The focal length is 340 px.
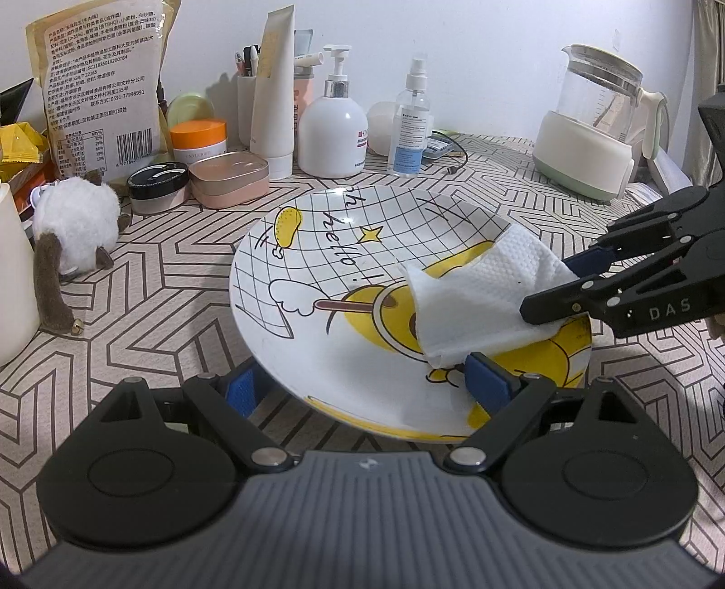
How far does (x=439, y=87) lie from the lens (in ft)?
1.779

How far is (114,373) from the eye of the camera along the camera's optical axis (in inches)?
5.46

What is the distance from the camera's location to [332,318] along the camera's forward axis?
7.08 inches

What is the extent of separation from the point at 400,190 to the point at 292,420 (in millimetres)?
188

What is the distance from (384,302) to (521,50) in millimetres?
691

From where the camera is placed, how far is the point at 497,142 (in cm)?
61.9

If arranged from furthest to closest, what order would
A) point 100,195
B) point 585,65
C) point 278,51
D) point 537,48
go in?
point 537,48 > point 585,65 > point 278,51 > point 100,195

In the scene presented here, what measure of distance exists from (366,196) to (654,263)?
0.200m

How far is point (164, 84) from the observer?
1.090 feet

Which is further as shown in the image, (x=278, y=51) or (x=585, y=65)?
(x=585, y=65)

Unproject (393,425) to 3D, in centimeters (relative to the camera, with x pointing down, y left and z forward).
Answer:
(5.7, -1.1, 12.6)

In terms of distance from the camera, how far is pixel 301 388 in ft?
0.410

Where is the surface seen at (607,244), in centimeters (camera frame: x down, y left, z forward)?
(-2.4, -15.4, 17.6)

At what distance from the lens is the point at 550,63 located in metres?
0.578

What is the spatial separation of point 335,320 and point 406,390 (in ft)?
0.178

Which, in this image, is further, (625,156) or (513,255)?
(625,156)

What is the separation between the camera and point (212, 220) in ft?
0.862

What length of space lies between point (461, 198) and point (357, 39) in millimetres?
323

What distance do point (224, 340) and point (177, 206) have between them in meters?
0.179

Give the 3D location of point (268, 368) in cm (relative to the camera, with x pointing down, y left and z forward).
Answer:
(3.2, 3.6, 11.8)

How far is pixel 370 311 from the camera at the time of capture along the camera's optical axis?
0.187 m

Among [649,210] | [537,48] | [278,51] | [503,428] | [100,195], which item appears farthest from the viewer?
[537,48]

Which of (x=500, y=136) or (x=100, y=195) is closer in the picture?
(x=100, y=195)
